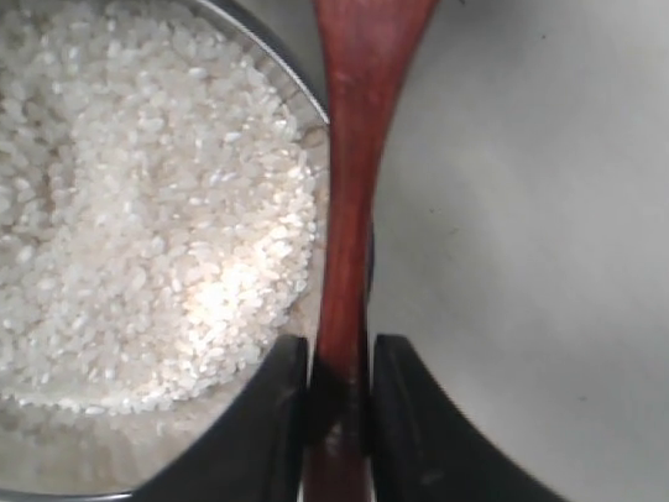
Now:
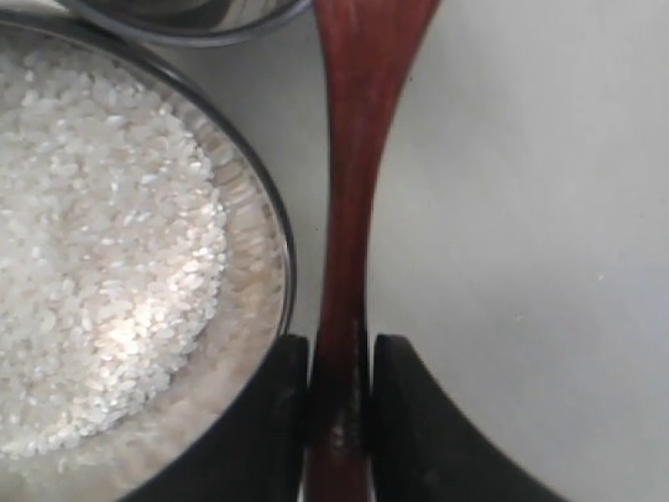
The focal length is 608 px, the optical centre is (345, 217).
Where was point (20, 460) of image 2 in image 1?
[117, 417]
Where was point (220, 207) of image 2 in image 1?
[309, 170]
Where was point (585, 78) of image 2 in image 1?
out of view
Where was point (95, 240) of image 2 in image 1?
[183, 199]
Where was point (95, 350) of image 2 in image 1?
[184, 312]
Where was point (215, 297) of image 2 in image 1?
[306, 269]
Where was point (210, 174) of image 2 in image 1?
[297, 134]
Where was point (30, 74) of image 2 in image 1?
[112, 24]
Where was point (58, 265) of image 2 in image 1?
[148, 221]
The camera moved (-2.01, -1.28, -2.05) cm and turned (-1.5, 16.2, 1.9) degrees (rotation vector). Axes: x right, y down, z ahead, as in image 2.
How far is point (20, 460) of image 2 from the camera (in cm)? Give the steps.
Same point in image 1: (117, 417)
Lens distortion: small
Without the rotation = (117, 417) rotated by (1.5, -16.2, -1.9) degrees = (-97, 443)
Disparity in x = -97 - 20 = -117 px
Pixels from centre = -97 - 345 = -442 px
Depth = (focal length * move right - pixels from centre * move ahead) / disparity = (608 * (-2.01) - (-442) * (-2.05)) / (-117) = (-1222.08 - 906.1) / (-117) = -2128.18 / (-117) = 18.2 cm
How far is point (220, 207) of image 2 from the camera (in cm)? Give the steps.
Same point in image 1: (309, 170)
Lens distortion: small
Without the rotation = (309, 170) rotated by (1.5, -16.2, -1.9) degrees = (126, 155)
Disparity in x = 126 - 220 = -94 px
Pixels from centre = 126 - 345 = -219 px
Depth = (focal length * move right - pixels from centre * move ahead) / disparity = (608 * (-2.01) - (-219) * (-2.05)) / (-94) = (-1222.08 - 448.95) / (-94) = -1671.03 / (-94) = 17.8 cm
